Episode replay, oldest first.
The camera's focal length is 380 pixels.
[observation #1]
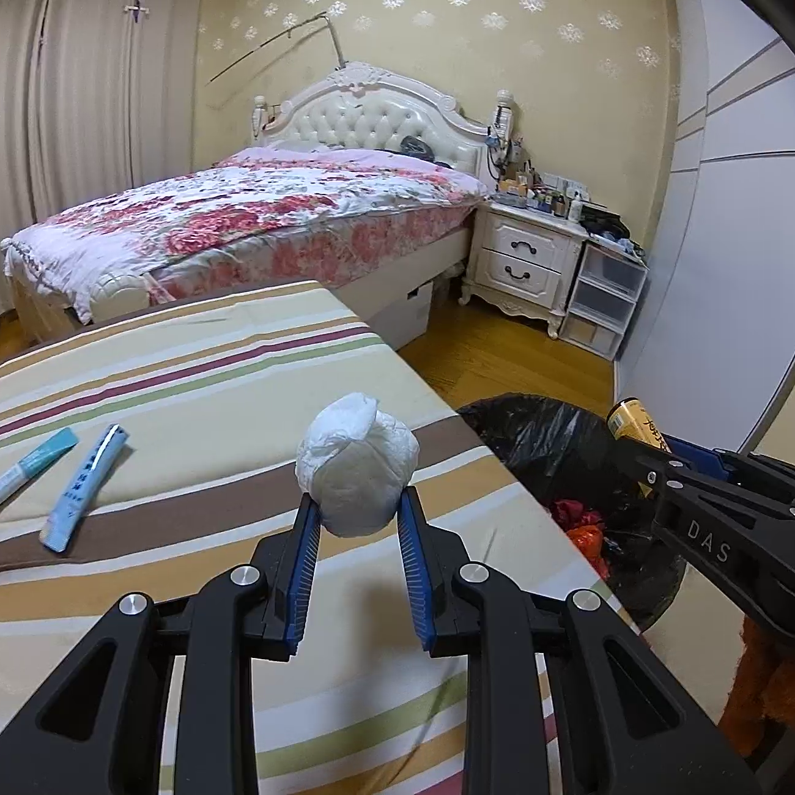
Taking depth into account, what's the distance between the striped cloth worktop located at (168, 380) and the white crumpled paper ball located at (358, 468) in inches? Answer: 8.4
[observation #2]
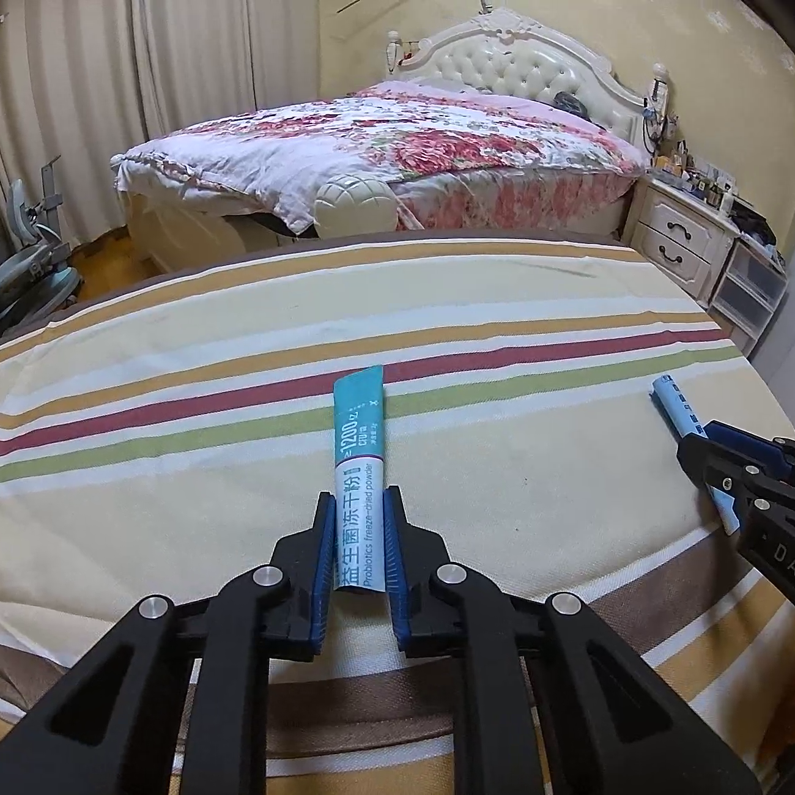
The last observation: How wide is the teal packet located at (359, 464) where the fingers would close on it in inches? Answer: 0.6
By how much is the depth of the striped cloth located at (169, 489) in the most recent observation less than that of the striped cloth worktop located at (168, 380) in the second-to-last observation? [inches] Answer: 5.0
